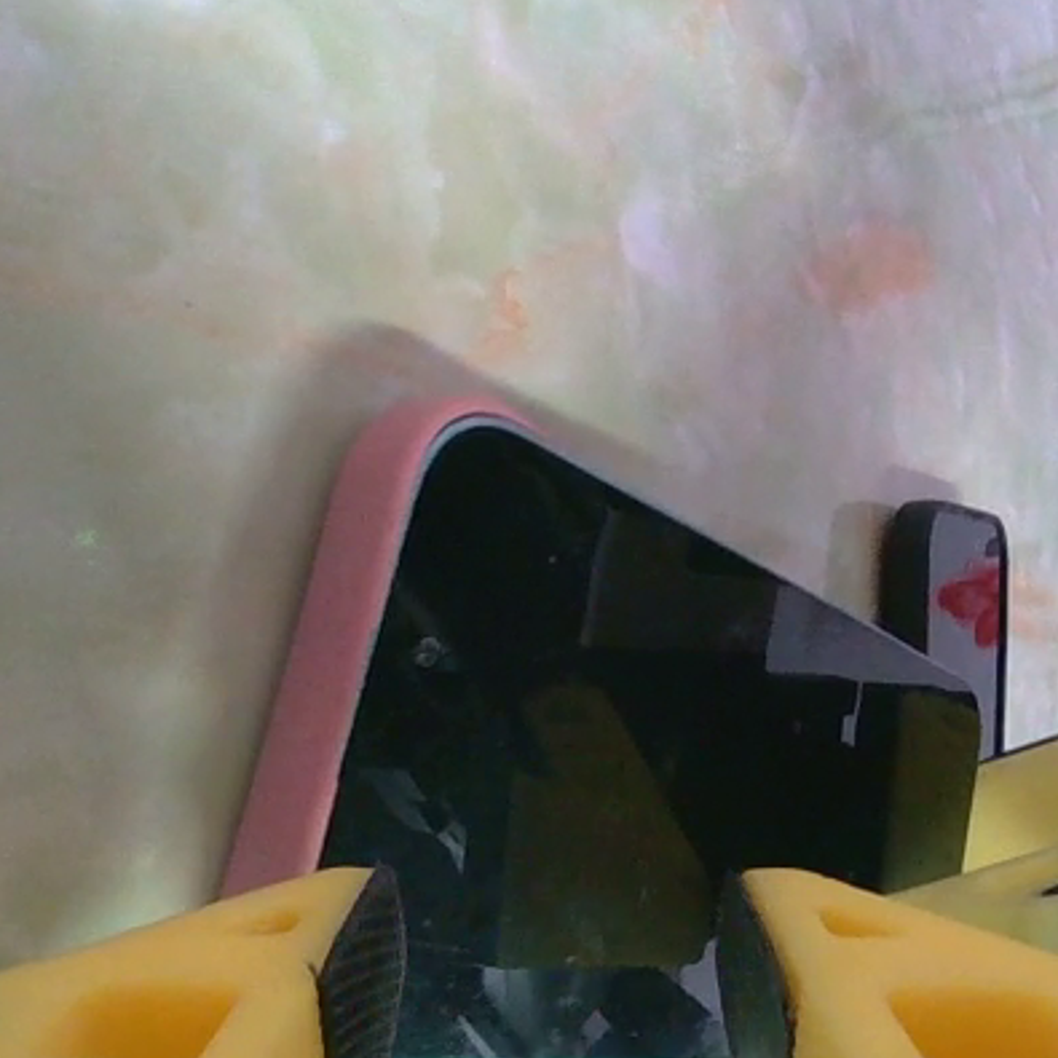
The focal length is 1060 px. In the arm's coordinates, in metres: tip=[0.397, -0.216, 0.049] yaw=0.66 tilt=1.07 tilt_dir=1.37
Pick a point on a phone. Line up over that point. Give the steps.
Phone: at (601, 767)
Where the gripper would land: (401, 826)
Error right in the picture ≈ 0.032 m
Error up in the picture ≈ 0.003 m
Picture right, in the arm's axes = (cos(yaw), sin(yaw)) = (cos(0.66), sin(0.66)) = (0.790, 0.613)
Picture up, in the arm's axes = (-sin(yaw), cos(yaw)) = (-0.613, 0.790)
Move = error right · picture right + error up · picture up = 0.032 · (0.790, 0.613) + 0.003 · (-0.613, 0.790) = (0.023, 0.022) m
New position = tip + move = (0.397, -0.216) + (0.023, 0.022) = (0.420, -0.194) m
Length of the move = √(0.023² + 0.022²) = 0.032 m
Lined up already (within 0.02 m)? 0.032 ≥ 0.02, so no
